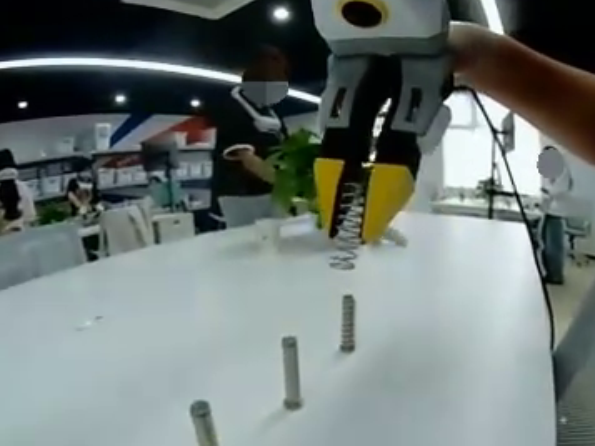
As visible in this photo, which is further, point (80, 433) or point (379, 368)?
point (379, 368)

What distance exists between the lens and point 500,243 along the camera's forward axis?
99.3 cm

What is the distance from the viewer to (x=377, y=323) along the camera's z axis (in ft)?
1.352

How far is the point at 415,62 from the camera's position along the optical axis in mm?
204

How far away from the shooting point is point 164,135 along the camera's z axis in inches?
194.50

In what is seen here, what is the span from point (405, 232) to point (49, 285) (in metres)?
1.136

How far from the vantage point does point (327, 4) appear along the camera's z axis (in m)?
0.180

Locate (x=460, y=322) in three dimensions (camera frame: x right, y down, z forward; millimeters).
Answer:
(207, 119, 398)

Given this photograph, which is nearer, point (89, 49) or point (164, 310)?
point (164, 310)

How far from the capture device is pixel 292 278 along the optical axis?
65.0 centimetres

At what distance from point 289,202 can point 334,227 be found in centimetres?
75.7

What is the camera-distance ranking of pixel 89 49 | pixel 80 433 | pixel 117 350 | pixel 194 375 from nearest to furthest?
pixel 80 433
pixel 194 375
pixel 117 350
pixel 89 49

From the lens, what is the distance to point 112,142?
4.566 meters

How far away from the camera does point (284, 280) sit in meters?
0.642

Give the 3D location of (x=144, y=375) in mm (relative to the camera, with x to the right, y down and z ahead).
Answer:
(-158, 144, 306)

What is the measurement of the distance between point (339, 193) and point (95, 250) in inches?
121.36

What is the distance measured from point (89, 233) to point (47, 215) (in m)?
0.807

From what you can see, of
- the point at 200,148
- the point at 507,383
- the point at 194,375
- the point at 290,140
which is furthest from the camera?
the point at 200,148

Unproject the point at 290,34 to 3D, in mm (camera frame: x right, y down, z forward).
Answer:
(-125, -2383, 3948)

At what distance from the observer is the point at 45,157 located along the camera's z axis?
3.877m

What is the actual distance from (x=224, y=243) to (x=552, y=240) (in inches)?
148.83

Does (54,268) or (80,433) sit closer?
(80,433)

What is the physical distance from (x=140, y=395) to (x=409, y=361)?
258 mm
